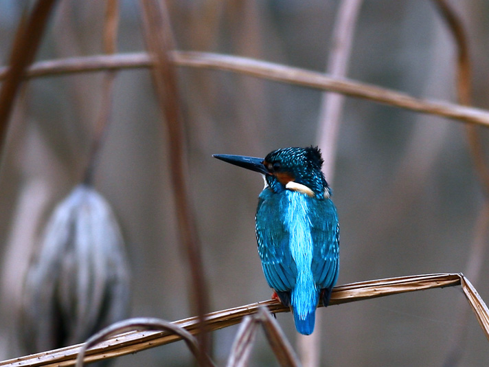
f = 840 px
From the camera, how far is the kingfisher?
24.7 inches.
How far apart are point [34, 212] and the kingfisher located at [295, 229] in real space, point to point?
11.9 inches.
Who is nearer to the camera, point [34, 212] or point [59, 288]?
Point [59, 288].
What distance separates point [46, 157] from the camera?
33.5 inches.
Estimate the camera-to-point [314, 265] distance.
23.4 inches.
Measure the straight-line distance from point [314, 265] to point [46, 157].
14.3 inches.
